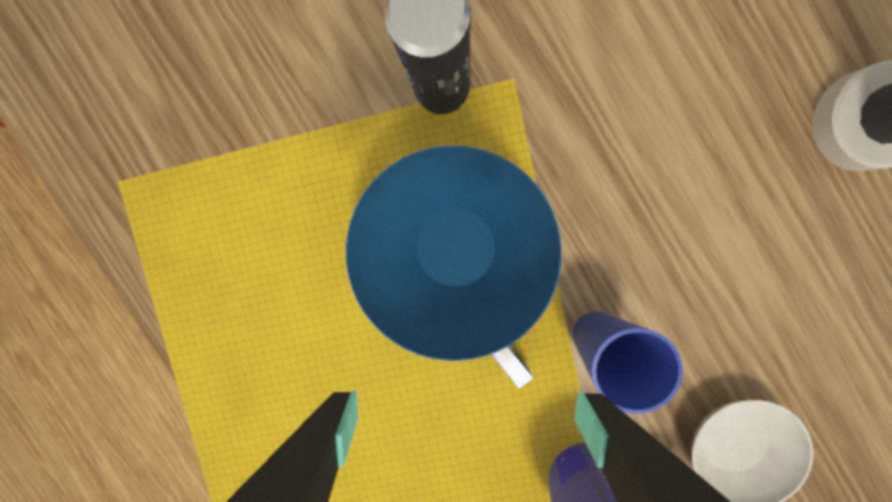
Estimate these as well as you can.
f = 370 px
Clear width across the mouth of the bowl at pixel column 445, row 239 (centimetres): 16.3
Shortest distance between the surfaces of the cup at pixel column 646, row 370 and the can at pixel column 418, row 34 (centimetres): 22.4
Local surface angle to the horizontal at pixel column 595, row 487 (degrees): 87
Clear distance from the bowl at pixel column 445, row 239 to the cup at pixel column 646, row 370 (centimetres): 4.8
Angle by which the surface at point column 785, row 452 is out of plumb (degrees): 48
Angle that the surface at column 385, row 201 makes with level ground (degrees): 65
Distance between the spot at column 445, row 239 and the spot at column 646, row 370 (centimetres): 20.9
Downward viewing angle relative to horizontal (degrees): 84
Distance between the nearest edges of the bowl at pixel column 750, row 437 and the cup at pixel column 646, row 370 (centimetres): 9.0
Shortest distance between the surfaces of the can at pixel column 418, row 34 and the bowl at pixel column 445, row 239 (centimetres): 4.5
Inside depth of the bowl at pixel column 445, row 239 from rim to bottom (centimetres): 8.0
